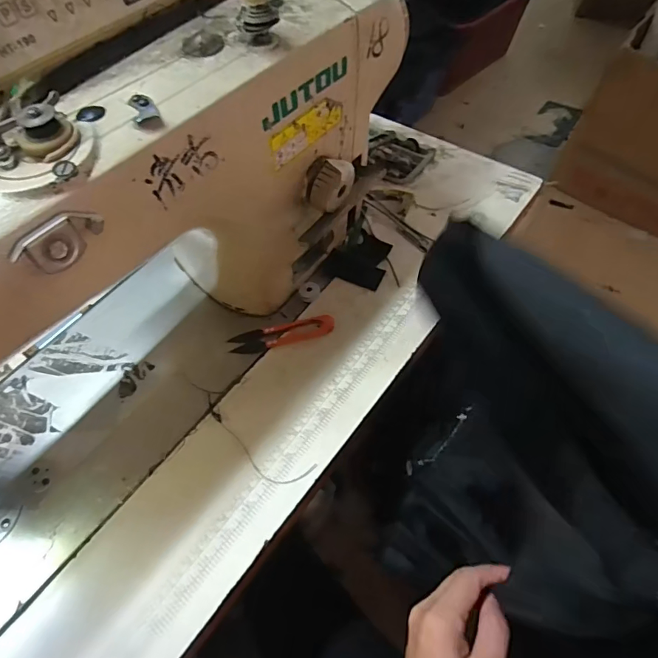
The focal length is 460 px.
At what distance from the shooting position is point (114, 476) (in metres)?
0.359

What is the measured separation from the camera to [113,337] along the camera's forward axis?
42.3 cm

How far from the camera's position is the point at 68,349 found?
414 mm

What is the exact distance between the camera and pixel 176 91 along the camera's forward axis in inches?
10.03

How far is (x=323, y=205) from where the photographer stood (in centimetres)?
37.9

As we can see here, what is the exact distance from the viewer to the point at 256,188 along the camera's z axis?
0.328 meters

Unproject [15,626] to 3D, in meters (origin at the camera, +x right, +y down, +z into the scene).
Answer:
(-0.228, 0.216, 0.306)

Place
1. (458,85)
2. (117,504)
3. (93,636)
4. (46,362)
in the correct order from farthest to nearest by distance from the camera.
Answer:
(458,85) → (46,362) → (117,504) → (93,636)

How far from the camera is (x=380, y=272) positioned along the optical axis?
48.7 centimetres

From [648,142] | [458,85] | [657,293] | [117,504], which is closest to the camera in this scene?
[117,504]

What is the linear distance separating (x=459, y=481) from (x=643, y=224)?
1.408 meters

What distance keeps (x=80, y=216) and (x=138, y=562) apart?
10.29 inches

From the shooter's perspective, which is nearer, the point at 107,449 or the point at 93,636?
the point at 93,636

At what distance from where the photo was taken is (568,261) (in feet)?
5.507

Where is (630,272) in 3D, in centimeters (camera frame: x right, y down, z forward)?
(91.7, -18.2, 158.6)

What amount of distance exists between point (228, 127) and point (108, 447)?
0.915 ft

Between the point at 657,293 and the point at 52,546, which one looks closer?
the point at 52,546

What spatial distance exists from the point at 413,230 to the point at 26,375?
425 millimetres

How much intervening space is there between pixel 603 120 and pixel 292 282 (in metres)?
1.356

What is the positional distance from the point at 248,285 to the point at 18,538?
279 millimetres

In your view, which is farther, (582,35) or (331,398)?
(582,35)

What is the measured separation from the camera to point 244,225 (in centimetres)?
34.6

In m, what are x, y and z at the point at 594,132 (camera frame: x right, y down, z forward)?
(0.751, -0.577, 1.453)
